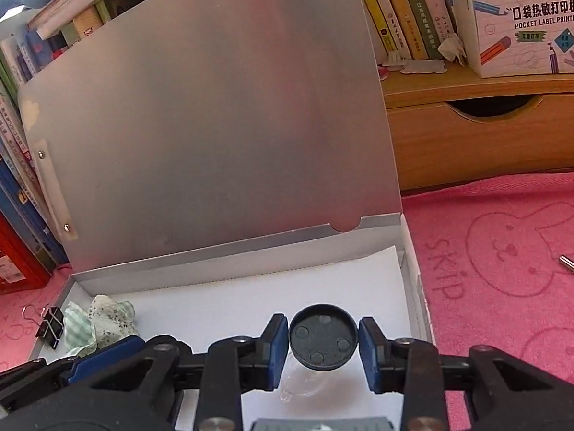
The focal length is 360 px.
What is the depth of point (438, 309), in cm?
20.6
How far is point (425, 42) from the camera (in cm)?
25.7
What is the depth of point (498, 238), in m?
0.23
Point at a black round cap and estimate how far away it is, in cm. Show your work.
Pixel: (322, 331)
Opposite edges: (323, 304), (323, 370)
Size in pixels = 370 - 304 = 66 px
Real size ~ 2.8 cm
Distance from the camera = focal length * real size / size in pixels = 360 * 2.8 / 66 = 15.3 cm
